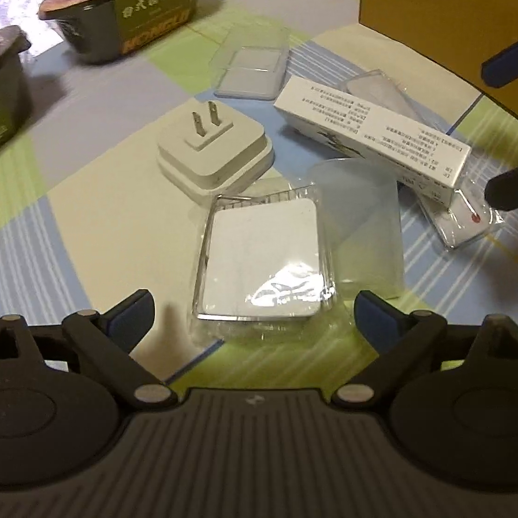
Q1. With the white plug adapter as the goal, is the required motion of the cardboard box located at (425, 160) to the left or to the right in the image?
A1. left

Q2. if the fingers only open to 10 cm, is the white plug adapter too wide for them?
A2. no

